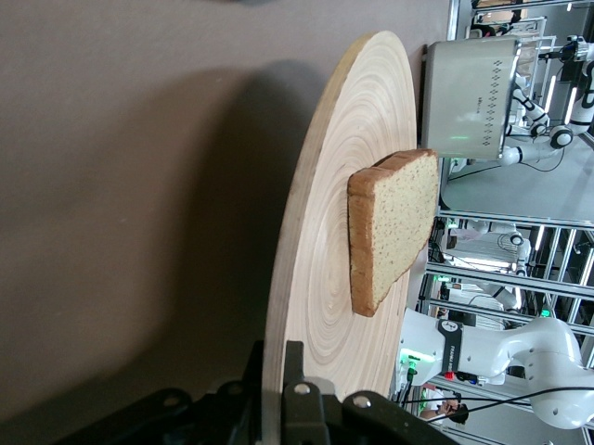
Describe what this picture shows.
A slice of bread rests on a round wooden board on a brown surface, with a black gripper at the edge and white robot arms and metal frames in the background.
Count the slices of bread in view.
One slice
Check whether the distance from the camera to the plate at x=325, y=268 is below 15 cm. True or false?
False.
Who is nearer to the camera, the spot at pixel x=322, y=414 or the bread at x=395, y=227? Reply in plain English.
Between the spot at pixel x=322, y=414 and the bread at x=395, y=227, the one more in the foreground is the spot at pixel x=322, y=414.
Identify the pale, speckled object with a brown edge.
It is a slice of bread.
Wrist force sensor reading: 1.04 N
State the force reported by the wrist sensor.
The wrist force sensor reads 1.04 N.
